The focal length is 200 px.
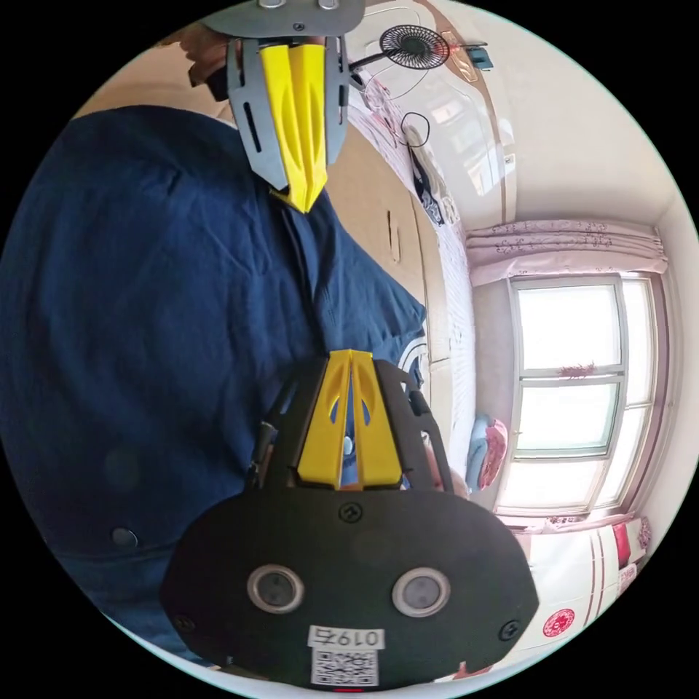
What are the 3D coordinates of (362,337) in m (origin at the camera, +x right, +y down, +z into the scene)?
(0.022, -0.029, 0.376)

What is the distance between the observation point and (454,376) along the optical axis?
138.8cm

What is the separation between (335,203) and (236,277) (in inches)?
11.13

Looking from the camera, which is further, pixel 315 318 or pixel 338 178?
pixel 338 178

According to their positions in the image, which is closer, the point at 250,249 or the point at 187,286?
the point at 187,286

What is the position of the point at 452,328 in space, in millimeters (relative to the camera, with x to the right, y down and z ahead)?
(743, -179, 1379)

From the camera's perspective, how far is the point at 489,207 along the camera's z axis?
6.328 ft

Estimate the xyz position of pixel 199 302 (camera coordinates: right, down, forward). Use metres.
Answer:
(-0.146, -0.049, 0.162)

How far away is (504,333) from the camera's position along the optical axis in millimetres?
2688

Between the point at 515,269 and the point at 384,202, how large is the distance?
298.5 centimetres

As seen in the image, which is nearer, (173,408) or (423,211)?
(173,408)

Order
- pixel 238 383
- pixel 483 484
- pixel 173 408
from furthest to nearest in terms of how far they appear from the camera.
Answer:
pixel 483 484, pixel 238 383, pixel 173 408

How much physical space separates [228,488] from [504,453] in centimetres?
325.6

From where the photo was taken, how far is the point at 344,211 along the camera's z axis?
37.2 centimetres

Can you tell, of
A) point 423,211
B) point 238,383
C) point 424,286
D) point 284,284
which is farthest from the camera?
point 423,211

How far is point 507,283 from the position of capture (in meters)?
2.562

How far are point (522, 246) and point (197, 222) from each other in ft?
11.800

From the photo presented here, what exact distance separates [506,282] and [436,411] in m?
3.053

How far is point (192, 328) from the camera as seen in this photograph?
0.156 meters

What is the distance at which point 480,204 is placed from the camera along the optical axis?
189.3 centimetres

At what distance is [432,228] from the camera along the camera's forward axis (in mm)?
1003

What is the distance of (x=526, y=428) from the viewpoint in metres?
2.653

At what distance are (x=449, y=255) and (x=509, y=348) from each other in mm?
2186
